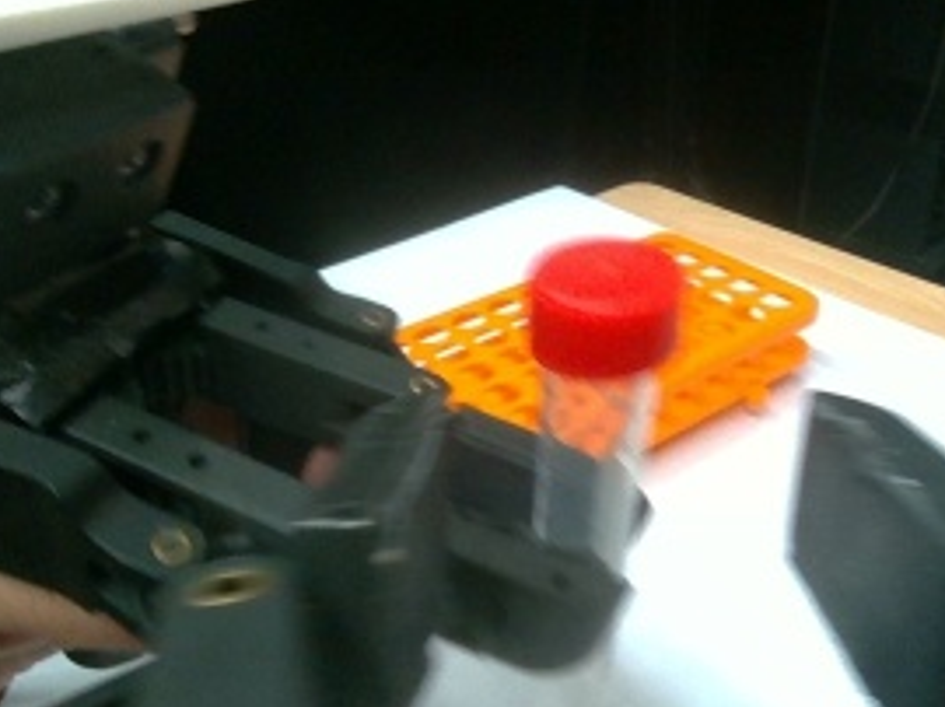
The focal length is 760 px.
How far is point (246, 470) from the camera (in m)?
0.119
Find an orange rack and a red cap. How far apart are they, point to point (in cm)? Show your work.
Orange rack: at (747, 313), depth ≈ 39.5 cm
Red cap: at (607, 281), depth ≈ 9.2 cm
Gap in the image plane ≈ 10.2 cm
Depth gap = 39.5 − 9.2 = 30.3 cm
Total distance = √(gap in the image plane² + depth gap²) = √(10.2² + 30.3²) = 32.0 cm
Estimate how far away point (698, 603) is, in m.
0.301
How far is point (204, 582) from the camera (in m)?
0.066
